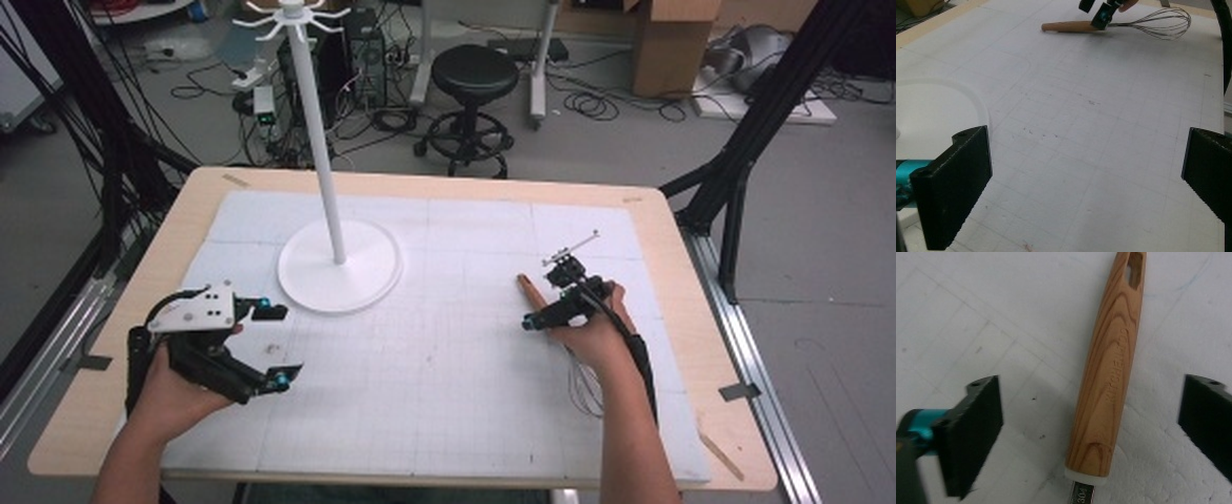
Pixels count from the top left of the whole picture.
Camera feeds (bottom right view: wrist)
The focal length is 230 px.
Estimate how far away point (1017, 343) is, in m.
0.13
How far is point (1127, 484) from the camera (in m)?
0.11
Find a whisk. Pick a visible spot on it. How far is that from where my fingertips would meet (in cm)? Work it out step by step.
Where the fingertips would meet: pixel (1084, 391), depth ≈ 11.2 cm
Whisk: pixel (1110, 363), depth ≈ 10.3 cm
Forward = object depth − fingertip depth = 10.3 − 11.2 = -0.9 cm
Right of the fingertips ≈ 1.1 cm
Down from the fingertips ≈ -1.3 cm
Total distance = √(forward² + right² + down²) = √((-0.9)² + 1.1² + (-1.3)²) = 1.9 cm
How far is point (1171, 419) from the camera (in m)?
0.12
